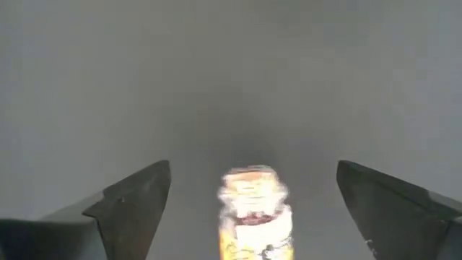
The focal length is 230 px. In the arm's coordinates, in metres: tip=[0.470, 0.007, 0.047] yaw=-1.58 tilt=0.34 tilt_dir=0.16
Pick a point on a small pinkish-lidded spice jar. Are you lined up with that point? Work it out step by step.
Small pinkish-lidded spice jar: at (254, 210)
Where the gripper would land: (254, 168)
Gap right in the picture: about 0.000 m
Gap up in the picture: about -0.018 m
Picture right, in the arm's axes = (cos(yaw), sin(yaw)) = (cos(-1.58), sin(-1.58)) = (-0.009, -1.000)
Picture up, in the arm's axes = (-sin(yaw), cos(yaw)) = (1.000, -0.009)
Move = gap right * picture right + gap up * picture up = 0.000 * (-0.009, -1.000) + (-0.018) * (1.000, -0.009) = (-0.018, 0.000) m
Target = tip + move = (0.470, 0.007) + (-0.018, 0.000) = (0.452, 0.007) m
Distance to move = sqrt((-0.018)^2 + 0.000^2) = 0.018 m
Lined up (within 0.02 m)? 0.018 < 0.02, so yes
